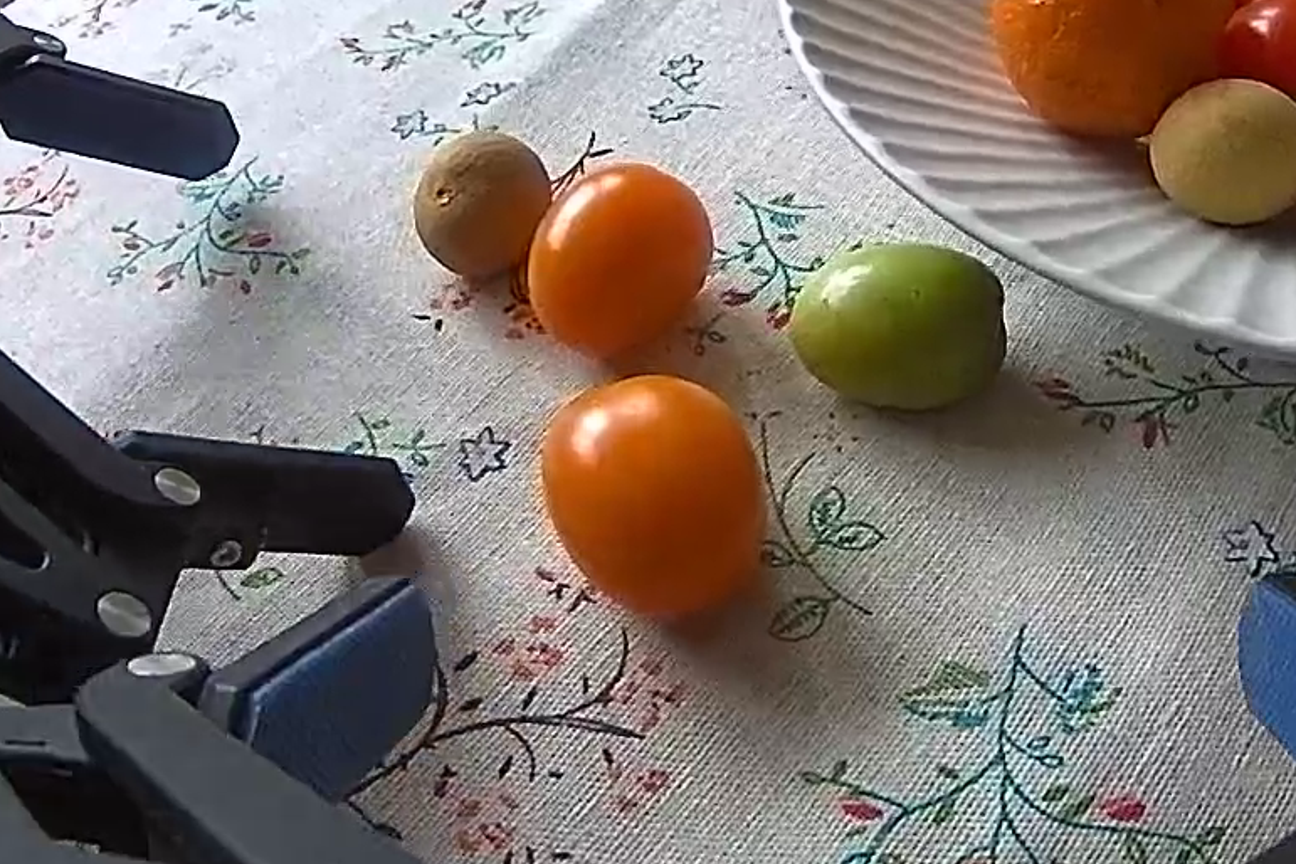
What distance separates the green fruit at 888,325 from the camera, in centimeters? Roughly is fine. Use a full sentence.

The camera sees the green fruit at 888,325 at a depth of 19 cm.

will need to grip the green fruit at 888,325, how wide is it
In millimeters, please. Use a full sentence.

The physical width of the green fruit at 888,325 comes out to 34 mm.

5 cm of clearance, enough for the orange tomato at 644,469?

yes

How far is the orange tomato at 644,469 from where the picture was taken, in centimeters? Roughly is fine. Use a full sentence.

Along the camera's viewing axis, the orange tomato at 644,469 is 17 cm out.

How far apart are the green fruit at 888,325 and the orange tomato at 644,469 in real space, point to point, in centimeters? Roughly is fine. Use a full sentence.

Measured point to point, the green fruit at 888,325 and the orange tomato at 644,469 are 5 cm apart.

